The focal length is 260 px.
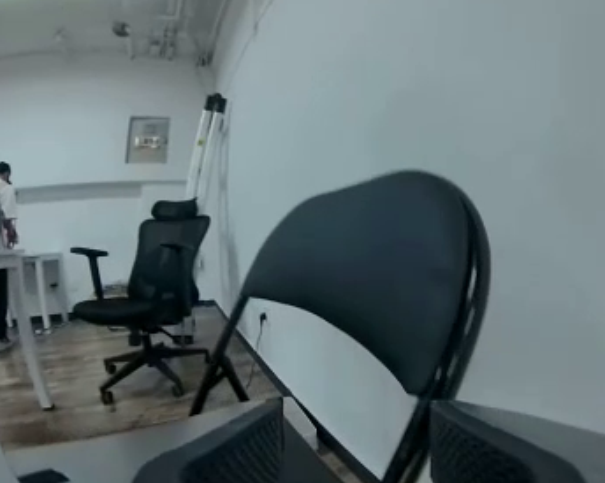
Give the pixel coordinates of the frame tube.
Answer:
(435, 382)

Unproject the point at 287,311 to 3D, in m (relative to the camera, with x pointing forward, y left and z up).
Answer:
(1.019, 0.062, -0.273)

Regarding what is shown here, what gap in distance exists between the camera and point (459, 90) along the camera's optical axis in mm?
370

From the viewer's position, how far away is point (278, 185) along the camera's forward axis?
108.8 cm

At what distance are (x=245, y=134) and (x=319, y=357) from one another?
1.35 m

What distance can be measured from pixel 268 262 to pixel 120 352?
1.83 m

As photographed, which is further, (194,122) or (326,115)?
(194,122)

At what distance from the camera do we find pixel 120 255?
8.900 ft

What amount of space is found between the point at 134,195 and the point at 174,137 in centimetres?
78.6

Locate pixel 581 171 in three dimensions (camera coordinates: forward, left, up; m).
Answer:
(0.216, -0.332, 0.098)

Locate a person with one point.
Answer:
(6, 199)

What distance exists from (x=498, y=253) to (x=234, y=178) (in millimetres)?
1742

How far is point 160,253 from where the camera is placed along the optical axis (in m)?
1.65

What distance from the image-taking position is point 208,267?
115.53 inches

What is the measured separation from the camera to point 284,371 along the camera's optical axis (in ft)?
3.58

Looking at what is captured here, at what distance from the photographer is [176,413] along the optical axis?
3.358 feet

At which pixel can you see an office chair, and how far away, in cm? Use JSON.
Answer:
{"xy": [141, 290], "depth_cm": 156.6}

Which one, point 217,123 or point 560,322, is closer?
point 560,322

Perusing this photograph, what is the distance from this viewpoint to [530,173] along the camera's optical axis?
27.9 centimetres
